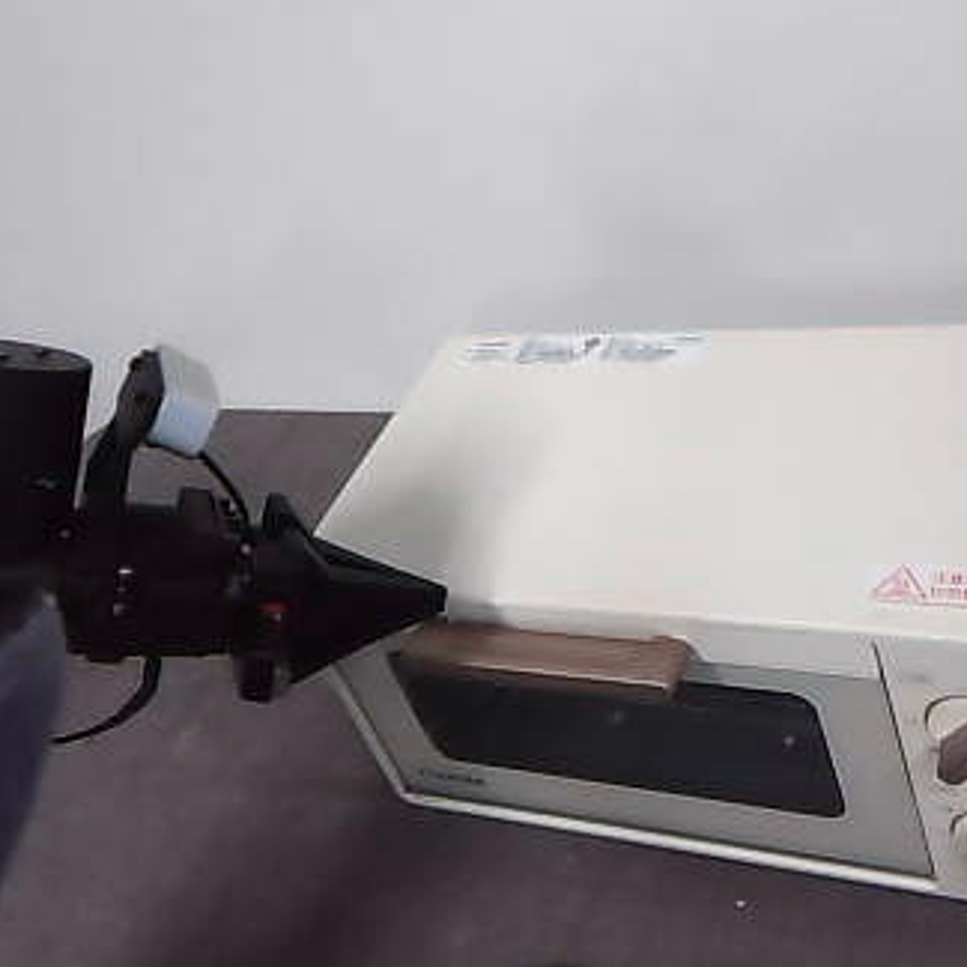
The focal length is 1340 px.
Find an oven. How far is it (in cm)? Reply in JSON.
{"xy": [762, 464], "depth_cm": 62.2}
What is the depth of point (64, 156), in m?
1.097
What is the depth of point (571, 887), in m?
0.708
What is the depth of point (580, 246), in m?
0.956
